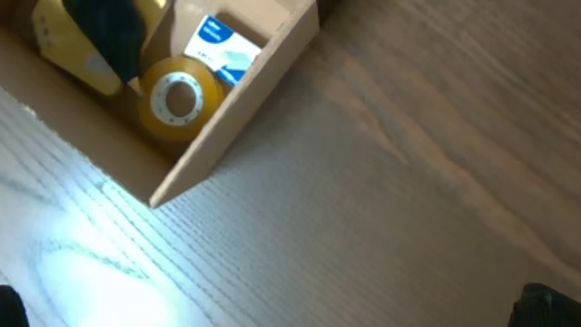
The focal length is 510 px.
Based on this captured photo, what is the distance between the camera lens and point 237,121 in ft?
0.982

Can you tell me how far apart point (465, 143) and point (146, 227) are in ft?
0.742

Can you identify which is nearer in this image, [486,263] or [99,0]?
[99,0]

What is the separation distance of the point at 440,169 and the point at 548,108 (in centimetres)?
7.7

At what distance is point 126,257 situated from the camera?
0.365m

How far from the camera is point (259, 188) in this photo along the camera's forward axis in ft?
1.153

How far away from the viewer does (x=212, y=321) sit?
36.4 cm

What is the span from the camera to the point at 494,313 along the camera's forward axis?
34.7 centimetres

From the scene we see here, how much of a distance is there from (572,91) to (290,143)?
182 millimetres

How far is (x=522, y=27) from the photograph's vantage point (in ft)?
1.071

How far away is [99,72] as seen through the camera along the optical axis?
33.5cm

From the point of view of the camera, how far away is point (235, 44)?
0.320 m

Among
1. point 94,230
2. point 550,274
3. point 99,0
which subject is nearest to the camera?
point 99,0

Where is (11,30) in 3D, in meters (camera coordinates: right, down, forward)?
(-0.200, -0.095, 0.347)

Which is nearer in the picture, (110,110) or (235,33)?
(235,33)

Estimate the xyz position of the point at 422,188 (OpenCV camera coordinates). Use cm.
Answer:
(8.6, 1.6, 34.2)

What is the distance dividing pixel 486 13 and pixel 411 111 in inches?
3.07

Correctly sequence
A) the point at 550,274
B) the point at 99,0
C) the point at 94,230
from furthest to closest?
the point at 94,230 → the point at 550,274 → the point at 99,0

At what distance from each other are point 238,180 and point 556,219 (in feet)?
0.684

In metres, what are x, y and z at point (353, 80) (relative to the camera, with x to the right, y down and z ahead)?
(0.041, -0.055, 0.338)

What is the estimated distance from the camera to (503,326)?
0.348 m

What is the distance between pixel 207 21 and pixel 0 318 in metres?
0.264

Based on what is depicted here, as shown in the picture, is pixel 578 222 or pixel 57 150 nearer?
pixel 578 222
